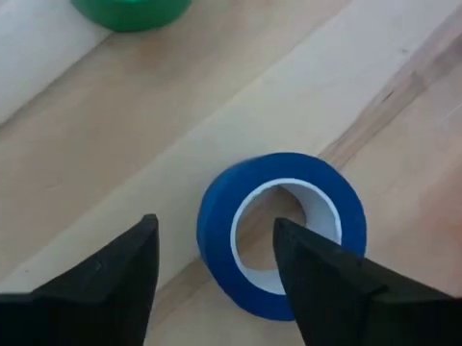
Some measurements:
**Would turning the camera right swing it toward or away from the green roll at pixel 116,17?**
Away from

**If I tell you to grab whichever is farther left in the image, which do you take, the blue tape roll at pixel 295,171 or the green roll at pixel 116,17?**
The green roll

